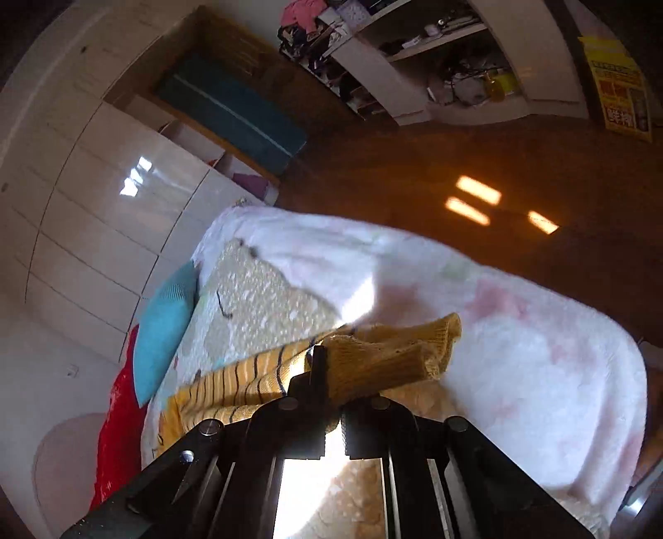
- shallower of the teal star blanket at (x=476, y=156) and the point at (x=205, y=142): Teal star blanket not found
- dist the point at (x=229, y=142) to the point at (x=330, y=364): 2919 mm
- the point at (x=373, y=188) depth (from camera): 1269 mm
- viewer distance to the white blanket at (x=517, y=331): 112 mm
